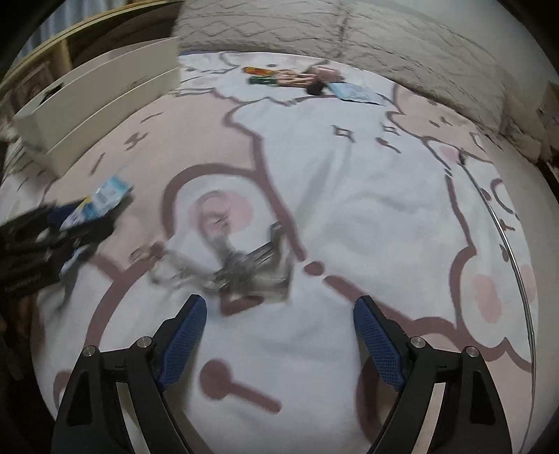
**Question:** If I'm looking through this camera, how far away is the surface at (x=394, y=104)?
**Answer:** about 31.5 centimetres

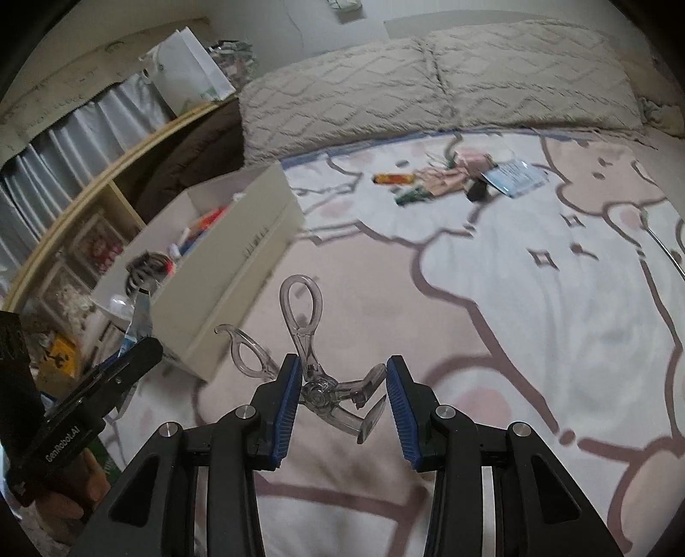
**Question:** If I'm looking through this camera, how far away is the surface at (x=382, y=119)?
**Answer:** about 58.8 centimetres

